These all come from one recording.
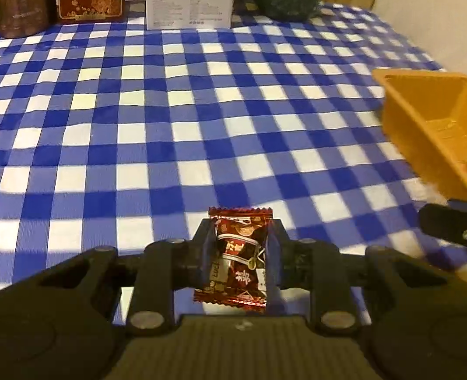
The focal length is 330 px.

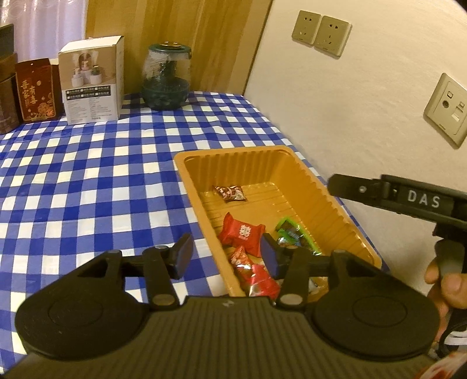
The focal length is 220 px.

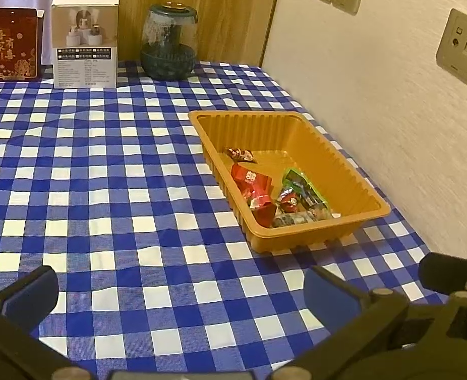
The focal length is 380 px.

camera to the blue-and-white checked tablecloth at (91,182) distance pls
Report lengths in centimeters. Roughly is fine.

Roughly 51 cm.

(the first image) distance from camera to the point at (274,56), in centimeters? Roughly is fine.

About 43 cm from the camera.

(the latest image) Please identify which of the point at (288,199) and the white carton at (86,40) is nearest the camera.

It's the point at (288,199).

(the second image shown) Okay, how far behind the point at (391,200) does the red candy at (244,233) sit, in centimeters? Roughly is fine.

by 16 cm

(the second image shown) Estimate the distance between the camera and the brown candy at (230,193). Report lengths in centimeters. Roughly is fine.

I'd estimate 34 cm.

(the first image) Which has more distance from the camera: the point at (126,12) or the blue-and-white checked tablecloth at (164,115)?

The farther one is the point at (126,12).

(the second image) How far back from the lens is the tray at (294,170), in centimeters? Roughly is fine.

37 cm, roughly.

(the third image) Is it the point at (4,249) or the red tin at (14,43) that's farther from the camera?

The red tin at (14,43), I'd say.

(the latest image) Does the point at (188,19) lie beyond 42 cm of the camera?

yep

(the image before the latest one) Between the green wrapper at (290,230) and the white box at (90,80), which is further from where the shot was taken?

The white box is more distant.

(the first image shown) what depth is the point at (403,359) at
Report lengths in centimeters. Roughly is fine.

Around 5 cm.

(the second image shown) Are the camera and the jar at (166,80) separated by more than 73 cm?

nope

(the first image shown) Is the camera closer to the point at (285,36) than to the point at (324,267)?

nope

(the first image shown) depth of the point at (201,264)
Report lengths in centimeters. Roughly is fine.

About 10 cm from the camera.

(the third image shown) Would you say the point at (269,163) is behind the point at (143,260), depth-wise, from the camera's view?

yep

